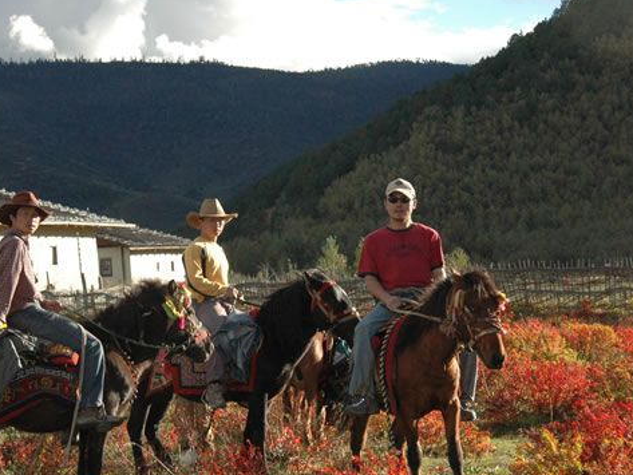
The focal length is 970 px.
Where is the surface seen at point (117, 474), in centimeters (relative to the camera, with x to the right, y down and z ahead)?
(-184, 219, 887)

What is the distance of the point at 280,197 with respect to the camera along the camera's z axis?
2817 inches

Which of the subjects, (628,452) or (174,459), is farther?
(174,459)

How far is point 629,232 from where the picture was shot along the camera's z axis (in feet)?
150

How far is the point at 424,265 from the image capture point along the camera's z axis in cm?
773

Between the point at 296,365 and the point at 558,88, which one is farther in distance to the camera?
the point at 558,88

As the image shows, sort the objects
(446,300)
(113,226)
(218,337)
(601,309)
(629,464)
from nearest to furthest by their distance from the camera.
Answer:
1. (629,464)
2. (446,300)
3. (218,337)
4. (601,309)
5. (113,226)

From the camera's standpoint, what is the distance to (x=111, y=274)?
4406cm

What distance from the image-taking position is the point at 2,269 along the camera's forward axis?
6.75 meters

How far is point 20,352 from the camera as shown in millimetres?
6857

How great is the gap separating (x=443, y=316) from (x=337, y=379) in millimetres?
3053

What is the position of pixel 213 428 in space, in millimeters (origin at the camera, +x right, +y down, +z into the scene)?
(-1012, 1881, 9482)

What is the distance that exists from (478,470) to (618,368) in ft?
14.4

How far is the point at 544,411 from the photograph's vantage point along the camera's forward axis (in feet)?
38.5

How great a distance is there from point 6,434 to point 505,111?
176 ft

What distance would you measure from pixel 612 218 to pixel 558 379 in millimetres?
38241

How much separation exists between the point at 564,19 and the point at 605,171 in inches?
835

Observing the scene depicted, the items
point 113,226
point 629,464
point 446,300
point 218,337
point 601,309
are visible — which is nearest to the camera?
point 629,464

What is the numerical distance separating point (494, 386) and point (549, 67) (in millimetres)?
56227

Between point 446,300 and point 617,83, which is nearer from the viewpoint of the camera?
point 446,300

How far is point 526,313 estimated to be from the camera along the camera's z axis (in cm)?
2561

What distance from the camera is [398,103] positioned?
7398 centimetres

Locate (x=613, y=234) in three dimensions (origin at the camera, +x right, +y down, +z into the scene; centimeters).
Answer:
(1368, -12, 4568)
